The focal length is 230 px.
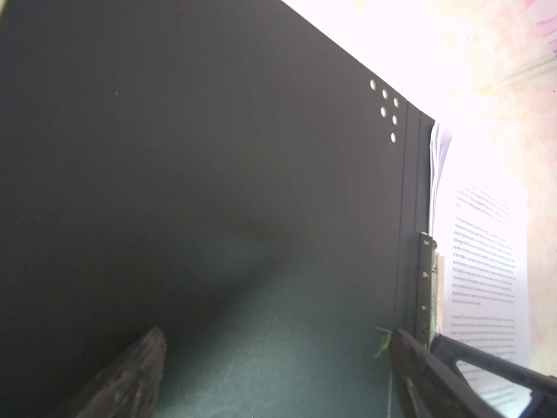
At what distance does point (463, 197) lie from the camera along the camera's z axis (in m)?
0.247

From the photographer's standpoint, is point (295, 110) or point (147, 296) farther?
point (295, 110)

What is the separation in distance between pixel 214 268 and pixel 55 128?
0.263ft

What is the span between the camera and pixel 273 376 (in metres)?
0.125

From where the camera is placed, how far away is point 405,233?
0.189 meters

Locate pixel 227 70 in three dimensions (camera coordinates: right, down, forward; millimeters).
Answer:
(-27, -68, 123)

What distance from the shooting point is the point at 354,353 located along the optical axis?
0.511 ft

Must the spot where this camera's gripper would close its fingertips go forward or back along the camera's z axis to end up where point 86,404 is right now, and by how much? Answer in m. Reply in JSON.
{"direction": "back", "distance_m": 0.035}

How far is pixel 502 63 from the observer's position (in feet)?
1.094

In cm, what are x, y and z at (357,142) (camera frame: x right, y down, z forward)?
(5.7, -4.5, 16.8)

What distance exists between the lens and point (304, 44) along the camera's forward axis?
0.150 m

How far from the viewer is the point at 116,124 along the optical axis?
96 millimetres

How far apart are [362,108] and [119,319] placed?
186 millimetres

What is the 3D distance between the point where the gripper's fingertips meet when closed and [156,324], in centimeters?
4.9

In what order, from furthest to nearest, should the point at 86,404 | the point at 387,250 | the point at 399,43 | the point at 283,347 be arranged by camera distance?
the point at 399,43
the point at 387,250
the point at 283,347
the point at 86,404

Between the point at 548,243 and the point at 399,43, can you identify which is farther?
the point at 548,243

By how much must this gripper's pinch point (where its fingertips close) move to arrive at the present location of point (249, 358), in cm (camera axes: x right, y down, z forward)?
(-1.3, 2.0, 2.4)

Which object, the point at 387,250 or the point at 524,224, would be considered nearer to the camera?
the point at 387,250

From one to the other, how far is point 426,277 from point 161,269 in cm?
19.8

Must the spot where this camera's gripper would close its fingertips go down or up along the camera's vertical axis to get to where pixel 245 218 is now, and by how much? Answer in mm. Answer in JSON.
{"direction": "up", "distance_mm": 46}

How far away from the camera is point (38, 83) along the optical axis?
8.5 cm

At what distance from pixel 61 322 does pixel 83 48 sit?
98 millimetres

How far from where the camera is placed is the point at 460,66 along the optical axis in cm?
26.6

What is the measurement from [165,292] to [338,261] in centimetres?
10.2

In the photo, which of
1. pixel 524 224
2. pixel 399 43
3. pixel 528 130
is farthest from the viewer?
pixel 528 130

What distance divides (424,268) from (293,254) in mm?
128

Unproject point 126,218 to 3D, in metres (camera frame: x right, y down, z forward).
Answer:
(-0.062, 0.004, 0.095)
